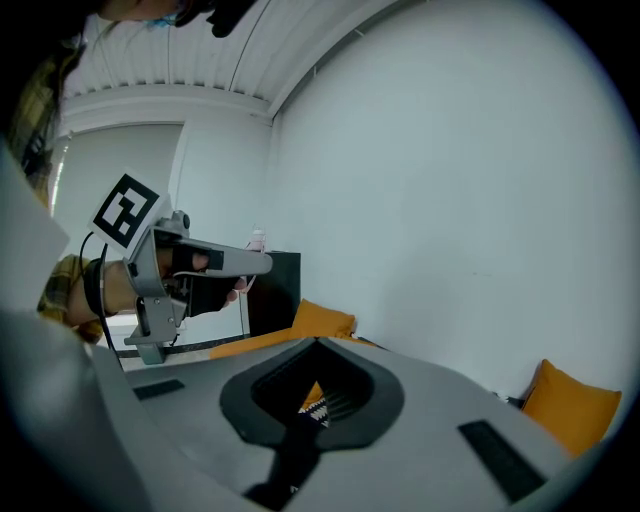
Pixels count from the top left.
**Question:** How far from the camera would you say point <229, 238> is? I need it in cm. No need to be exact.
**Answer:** 129 cm

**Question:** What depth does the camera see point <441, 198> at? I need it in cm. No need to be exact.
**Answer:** 38 cm

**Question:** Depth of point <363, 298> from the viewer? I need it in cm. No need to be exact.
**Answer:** 64 cm

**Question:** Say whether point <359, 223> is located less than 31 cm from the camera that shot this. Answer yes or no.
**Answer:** no

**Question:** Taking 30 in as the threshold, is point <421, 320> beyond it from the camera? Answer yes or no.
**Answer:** no

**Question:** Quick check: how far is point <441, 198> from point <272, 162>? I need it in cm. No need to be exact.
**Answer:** 154 cm

